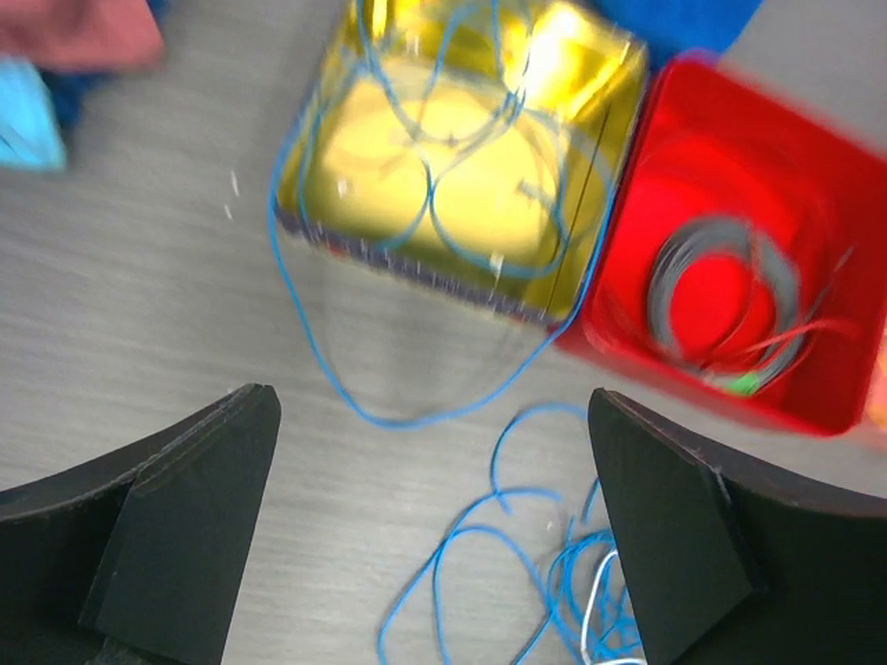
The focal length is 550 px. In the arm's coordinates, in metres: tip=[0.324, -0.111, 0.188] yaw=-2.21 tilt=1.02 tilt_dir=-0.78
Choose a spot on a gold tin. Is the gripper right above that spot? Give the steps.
Gold tin: pixel (574, 69)
Going straight down, the gripper lands at: (370, 403)
Offset right in the image ≈ 0.120 m
Offset up in the image ≈ 0.206 m
Image right, in the arm's axes = (cos(yaw), sin(yaw)) = (cos(-2.21), sin(-2.21)) = (-0.597, -0.803)
Image up, in the arm's axes = (-sin(yaw), cos(yaw)) = (0.803, -0.597)
Move = offset right × image right + offset up × image up = 0.120 × (-0.597, -0.803) + 0.206 × (0.803, -0.597) = (0.094, -0.219) m
New position = tip + move = (0.324, -0.111) + (0.094, -0.219) = (0.418, -0.330) m
Distance to move = √(0.094² + (-0.219)²) = 0.238 m
Lined up (within 0.02 m)? 0.238 ≥ 0.02, so no
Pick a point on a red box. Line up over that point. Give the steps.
Red box: pixel (722, 148)
Going straight down, the gripper lands at: (370, 403)
Offset right in the image ≈ 0.238 m
Offset up in the image ≈ 0.174 m
Image right, in the arm's axes = (cos(yaw), sin(yaw)) = (cos(-2.21), sin(-2.21)) = (-0.597, -0.803)
Image up, in the arm's axes = (-sin(yaw), cos(yaw)) = (0.803, -0.597)
Move = offset right × image right + offset up × image up = 0.238 × (-0.597, -0.803) + 0.174 × (0.803, -0.597) = (-0.002, -0.295) m
New position = tip + move = (0.324, -0.111) + (-0.002, -0.295) = (0.322, -0.406) m
Distance to move = √((-0.002)² + (-0.295)²) = 0.295 m
Lined up before the move (within 0.02 m)? 0.295 ≥ 0.02, so no
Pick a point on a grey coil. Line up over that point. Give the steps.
Grey coil: pixel (715, 234)
Going straight down, the gripper lands at: (370, 403)
Offset right in the image ≈ 0.227 m
Offset up in the image ≈ 0.112 m
Image right, in the arm's axes = (cos(yaw), sin(yaw)) = (cos(-2.21), sin(-2.21)) = (-0.597, -0.803)
Image up, in the arm's axes = (-sin(yaw), cos(yaw)) = (0.803, -0.597)
Move = offset right × image right + offset up × image up = 0.227 × (-0.597, -0.803) + 0.112 × (0.803, -0.597) = (-0.046, -0.249) m
New position = tip + move = (0.324, -0.111) + (-0.046, -0.249) = (0.278, -0.360) m
Distance to move = √((-0.046)² + (-0.249)²) = 0.253 m
Lined up before the move (within 0.02 m)? 0.253 ≥ 0.02, so no
